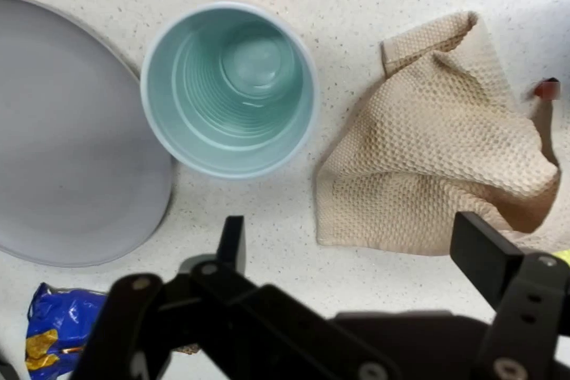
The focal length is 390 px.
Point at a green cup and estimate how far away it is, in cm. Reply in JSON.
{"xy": [231, 87], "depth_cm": 30.1}
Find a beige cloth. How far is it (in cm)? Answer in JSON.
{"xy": [438, 154], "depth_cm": 28.1}
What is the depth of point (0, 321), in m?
0.486
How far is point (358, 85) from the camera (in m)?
0.316
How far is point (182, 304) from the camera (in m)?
0.112
